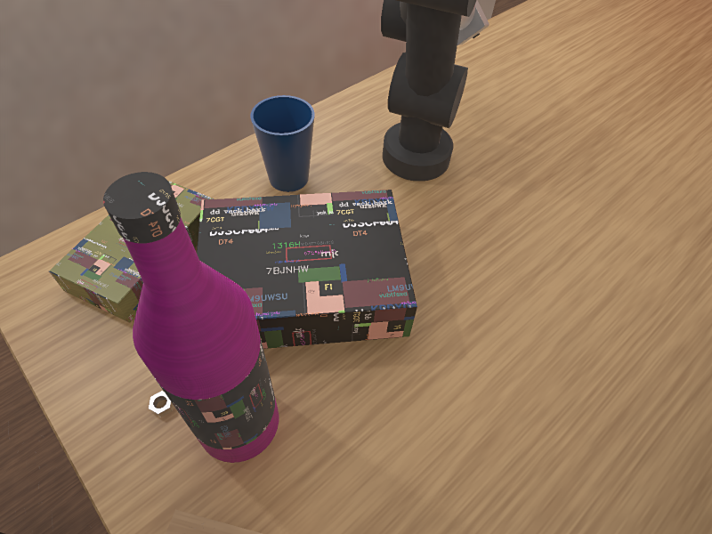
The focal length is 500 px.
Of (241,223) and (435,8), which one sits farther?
(241,223)

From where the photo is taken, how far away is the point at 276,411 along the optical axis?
1.474 feet

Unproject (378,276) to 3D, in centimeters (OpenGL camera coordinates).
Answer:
(2.3, -0.9, -49.9)

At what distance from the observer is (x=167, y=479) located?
17.16 inches

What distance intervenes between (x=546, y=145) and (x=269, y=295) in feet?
1.589

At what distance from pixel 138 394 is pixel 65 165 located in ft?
2.093

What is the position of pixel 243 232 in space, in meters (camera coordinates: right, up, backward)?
(-0.119, 0.036, -0.526)

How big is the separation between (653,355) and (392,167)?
377 millimetres

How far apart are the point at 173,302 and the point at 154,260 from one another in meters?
0.035

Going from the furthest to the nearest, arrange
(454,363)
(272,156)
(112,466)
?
(272,156) → (454,363) → (112,466)

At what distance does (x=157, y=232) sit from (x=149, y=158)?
2.975 ft

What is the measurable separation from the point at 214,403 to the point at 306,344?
7.37 inches

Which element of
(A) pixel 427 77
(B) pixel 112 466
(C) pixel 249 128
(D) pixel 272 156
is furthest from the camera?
(C) pixel 249 128

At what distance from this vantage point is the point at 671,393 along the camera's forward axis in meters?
0.501

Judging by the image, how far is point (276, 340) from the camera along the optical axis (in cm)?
50.2

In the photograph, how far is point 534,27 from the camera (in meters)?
0.929

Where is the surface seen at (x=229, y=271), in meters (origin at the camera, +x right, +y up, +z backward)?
(-0.127, -0.005, -0.495)

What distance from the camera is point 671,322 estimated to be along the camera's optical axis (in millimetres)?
552

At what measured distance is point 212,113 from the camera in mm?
1077

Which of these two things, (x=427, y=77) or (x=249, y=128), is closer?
(x=427, y=77)

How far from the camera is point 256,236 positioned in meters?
0.524

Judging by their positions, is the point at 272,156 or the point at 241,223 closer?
the point at 241,223

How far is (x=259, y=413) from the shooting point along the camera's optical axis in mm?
393
